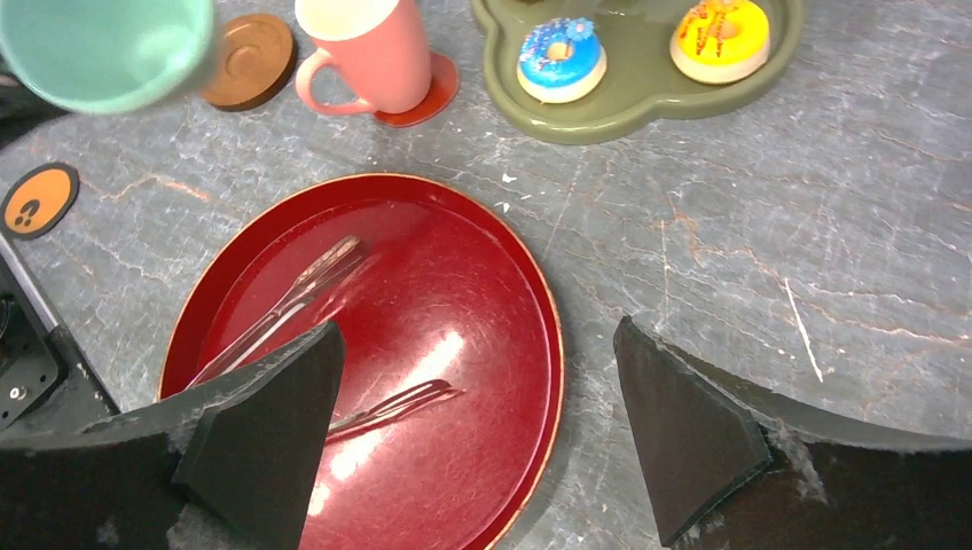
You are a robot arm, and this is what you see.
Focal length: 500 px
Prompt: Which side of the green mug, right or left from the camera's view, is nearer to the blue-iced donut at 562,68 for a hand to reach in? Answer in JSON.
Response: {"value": "right"}

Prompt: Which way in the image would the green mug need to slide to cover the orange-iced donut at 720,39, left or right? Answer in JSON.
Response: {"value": "right"}

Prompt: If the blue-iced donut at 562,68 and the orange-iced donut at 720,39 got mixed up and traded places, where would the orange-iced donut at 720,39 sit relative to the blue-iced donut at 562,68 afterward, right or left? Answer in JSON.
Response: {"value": "left"}

